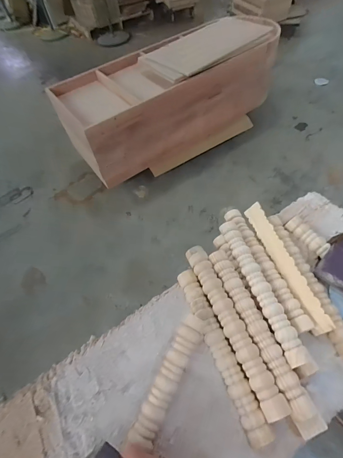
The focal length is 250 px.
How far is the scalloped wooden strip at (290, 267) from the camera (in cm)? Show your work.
Edges: (250, 207), (327, 331)
True span ~ 28.8 cm
Apparent span = sqrt((327 - 250)**2 + (331 - 207)**2) = 146 px
Distance = focal length * true span / apparent span = 250 * 28.8 / 146 = 49.3 cm
